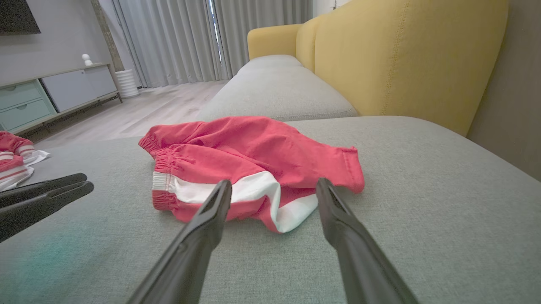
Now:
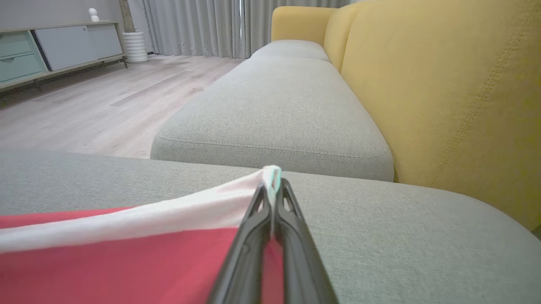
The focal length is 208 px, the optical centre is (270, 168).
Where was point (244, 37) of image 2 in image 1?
[224, 61]
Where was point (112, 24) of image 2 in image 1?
[105, 66]
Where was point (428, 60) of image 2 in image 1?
[365, 45]
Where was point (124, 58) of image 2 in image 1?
[118, 94]
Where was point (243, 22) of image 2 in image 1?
[221, 47]
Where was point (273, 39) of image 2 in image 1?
[251, 58]
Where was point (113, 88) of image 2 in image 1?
[117, 119]
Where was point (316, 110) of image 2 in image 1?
[300, 93]
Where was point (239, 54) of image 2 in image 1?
[221, 76]
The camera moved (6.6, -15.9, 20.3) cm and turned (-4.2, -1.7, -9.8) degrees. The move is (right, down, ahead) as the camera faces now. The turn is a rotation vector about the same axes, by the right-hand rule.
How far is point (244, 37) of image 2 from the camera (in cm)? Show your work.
Same point in image 1: (224, 61)
Lens distortion: small
Without the rotation = (224, 61) rotated by (4.2, 1.7, 9.8) degrees = (249, 35)
Shift in x = 249 - 244 = 5 px, too small to triangulate
Depth by eye ≈ 315.8 cm
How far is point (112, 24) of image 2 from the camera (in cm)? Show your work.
Same point in image 1: (105, 66)
Lens distortion: too large to triangulate
Depth by eye ≈ 222.0 cm
